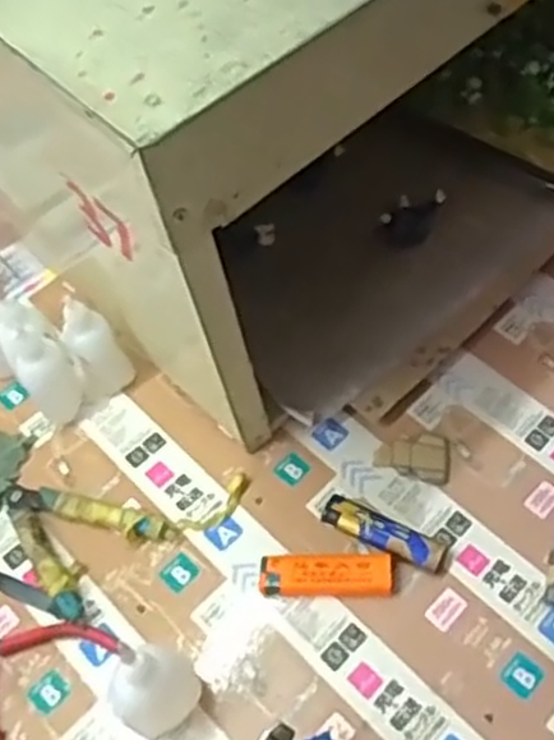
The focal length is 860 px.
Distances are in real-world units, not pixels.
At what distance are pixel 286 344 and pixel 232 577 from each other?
0.547 feet

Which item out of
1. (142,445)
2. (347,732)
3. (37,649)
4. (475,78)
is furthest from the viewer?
(475,78)

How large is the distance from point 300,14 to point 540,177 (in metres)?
0.316

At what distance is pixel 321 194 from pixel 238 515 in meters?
0.255

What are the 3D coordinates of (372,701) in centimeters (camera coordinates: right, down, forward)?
(5.5, 18.3, 49.5)

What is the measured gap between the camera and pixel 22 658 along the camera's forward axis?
1.755ft

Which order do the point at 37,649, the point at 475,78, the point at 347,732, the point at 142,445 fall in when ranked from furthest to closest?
the point at 475,78, the point at 142,445, the point at 37,649, the point at 347,732

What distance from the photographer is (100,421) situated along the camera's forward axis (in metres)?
0.621

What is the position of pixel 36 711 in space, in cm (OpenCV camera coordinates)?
(-13.3, 19.0, 52.0)

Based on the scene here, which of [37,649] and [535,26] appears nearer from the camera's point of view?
[37,649]

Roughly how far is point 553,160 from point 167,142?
400 mm

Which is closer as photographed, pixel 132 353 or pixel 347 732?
pixel 347 732

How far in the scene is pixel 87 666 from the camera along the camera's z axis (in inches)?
20.85

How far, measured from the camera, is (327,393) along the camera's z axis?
0.588 meters

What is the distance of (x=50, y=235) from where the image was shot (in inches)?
27.86

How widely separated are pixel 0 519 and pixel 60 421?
0.243 feet

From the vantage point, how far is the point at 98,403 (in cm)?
63.1

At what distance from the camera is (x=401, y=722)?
0.486m

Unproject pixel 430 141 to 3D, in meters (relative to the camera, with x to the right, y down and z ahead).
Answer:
(0.127, -0.189, 0.689)

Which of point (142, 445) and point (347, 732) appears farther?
point (142, 445)

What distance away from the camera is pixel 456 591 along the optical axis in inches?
20.48

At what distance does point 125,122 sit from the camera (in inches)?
14.67

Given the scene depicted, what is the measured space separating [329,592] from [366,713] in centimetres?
6.9
